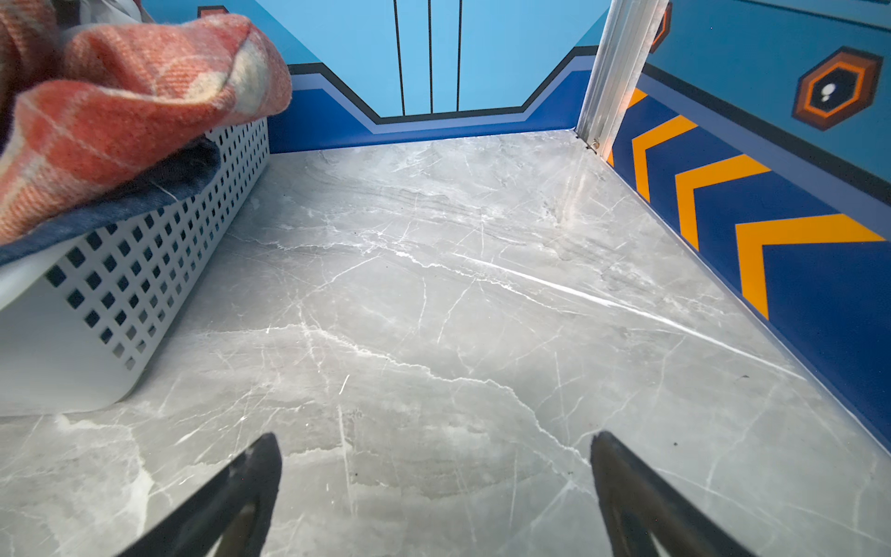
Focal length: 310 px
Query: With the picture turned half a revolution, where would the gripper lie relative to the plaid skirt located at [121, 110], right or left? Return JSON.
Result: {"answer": "left"}
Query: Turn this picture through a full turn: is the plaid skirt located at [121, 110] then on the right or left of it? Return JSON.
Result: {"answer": "left"}
